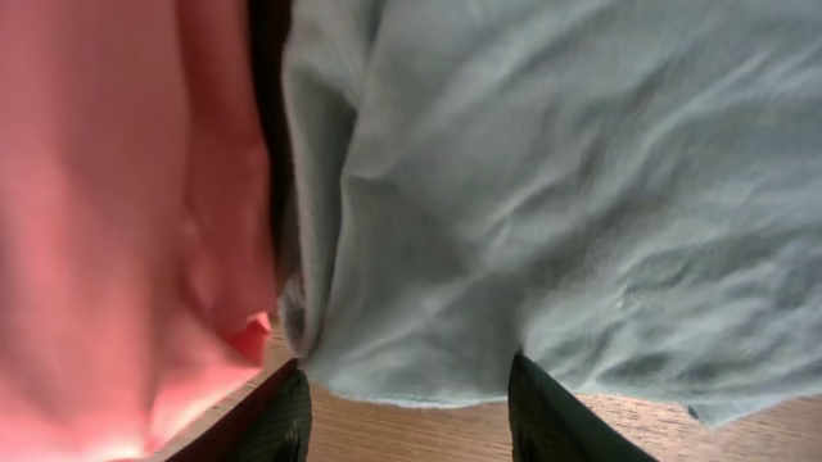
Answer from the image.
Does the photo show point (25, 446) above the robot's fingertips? No.
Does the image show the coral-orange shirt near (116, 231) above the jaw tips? Yes.
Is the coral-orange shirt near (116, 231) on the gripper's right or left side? Left.
